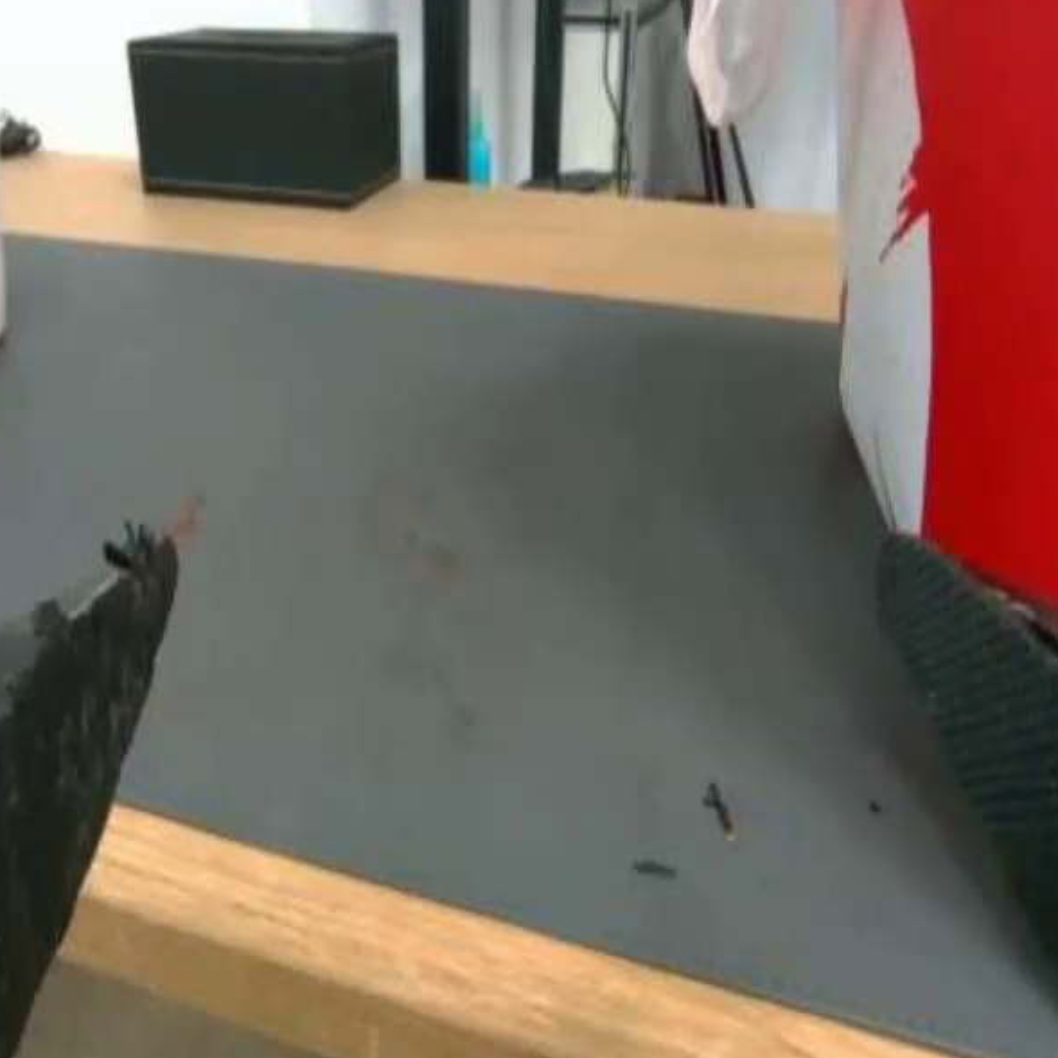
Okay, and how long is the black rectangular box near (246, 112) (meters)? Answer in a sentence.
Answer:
End to end, the black rectangular box near (246, 112) spans about 0.224 metres.
